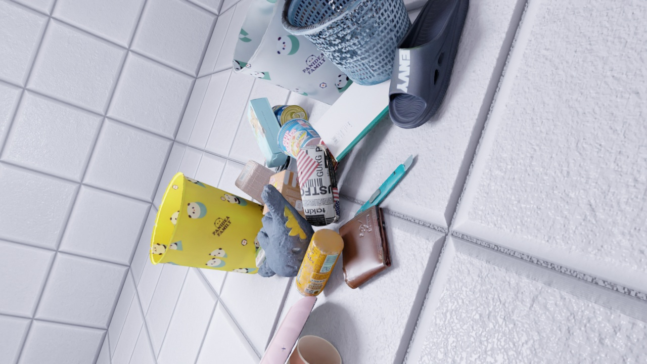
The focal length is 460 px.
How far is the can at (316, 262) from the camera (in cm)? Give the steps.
Edge pixels: (332, 230), (306, 296)
Physical size ≈ 13.2 cm
Size in pixels = √((332 - 306)² + (296 - 230)²) = 71 px
Distance from the camera = focal length × physical size / size in pixels = 460 × 13.2 / 71 = 85.5 cm
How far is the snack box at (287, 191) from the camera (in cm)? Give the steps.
Edge pixels: (271, 176), (304, 218)
Physical size ≈ 12.1 cm
Size in pixels = √((304 - 271)² + (218 - 176)²) = 53 px
Distance from the camera = focal length × physical size / size in pixels = 460 × 12.1 / 53 = 105.0 cm
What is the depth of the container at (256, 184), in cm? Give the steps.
Edge pixels: (249, 160), (263, 204)
Physical size ≈ 11.6 cm
Size in pixels = √((263 - 249)² + (204 - 160)²) = 46 px
Distance from the camera = focal length × physical size / size in pixels = 460 × 11.6 / 46 = 116.0 cm
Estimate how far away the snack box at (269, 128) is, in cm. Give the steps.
Edge pixels: (255, 99), (280, 166)
Physical size ≈ 18.7 cm
Size in pixels = √((280 - 255)² + (166 - 99)²) = 72 px
Distance from the camera = focal length × physical size / size in pixels = 460 × 18.7 / 72 = 119.5 cm
